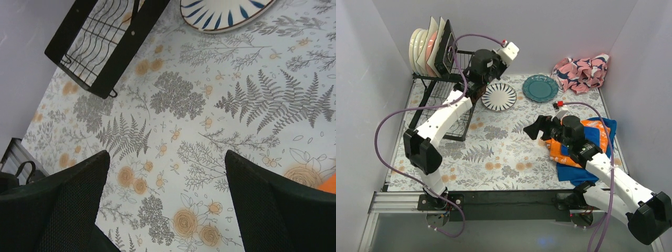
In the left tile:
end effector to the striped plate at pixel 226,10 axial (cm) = 32.4
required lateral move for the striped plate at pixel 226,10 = right
